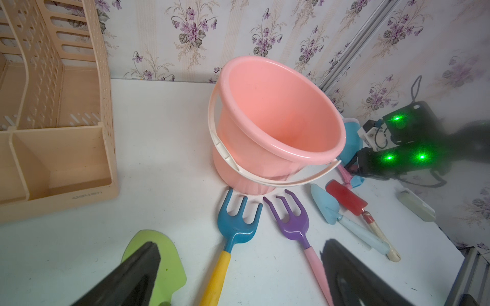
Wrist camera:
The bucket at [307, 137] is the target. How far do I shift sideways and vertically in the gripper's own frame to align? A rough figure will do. Shift 13 cm right and 4 cm down.
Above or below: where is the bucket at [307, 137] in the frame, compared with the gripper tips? In the frame, the bucket at [307, 137] is above the gripper tips.
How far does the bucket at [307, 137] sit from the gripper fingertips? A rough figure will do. I estimate 29 cm.
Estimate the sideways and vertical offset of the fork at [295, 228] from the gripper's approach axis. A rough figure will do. The gripper should go 10 cm right and 19 cm down.
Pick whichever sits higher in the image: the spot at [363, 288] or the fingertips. The fingertips are higher in the image.
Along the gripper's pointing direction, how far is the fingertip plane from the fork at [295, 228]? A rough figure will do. It's 17 cm.
